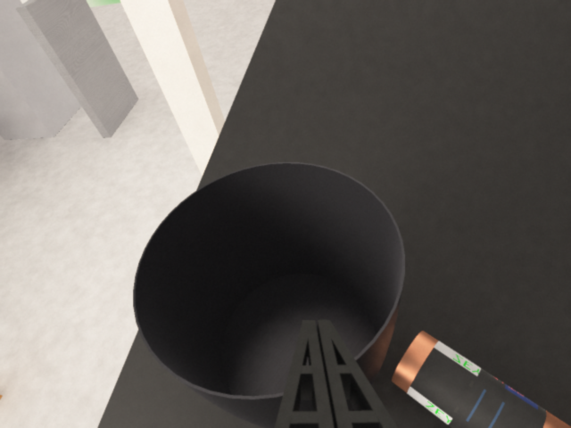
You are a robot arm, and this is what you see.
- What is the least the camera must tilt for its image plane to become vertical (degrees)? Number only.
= 48
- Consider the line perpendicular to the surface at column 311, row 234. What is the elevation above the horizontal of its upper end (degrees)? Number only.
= 5
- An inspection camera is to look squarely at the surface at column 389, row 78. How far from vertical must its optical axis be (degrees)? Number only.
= 0
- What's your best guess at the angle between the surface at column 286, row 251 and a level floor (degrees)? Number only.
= 83
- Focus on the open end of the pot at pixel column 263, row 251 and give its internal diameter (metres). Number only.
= 0.18
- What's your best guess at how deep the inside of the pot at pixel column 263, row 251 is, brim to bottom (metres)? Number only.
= 0.16
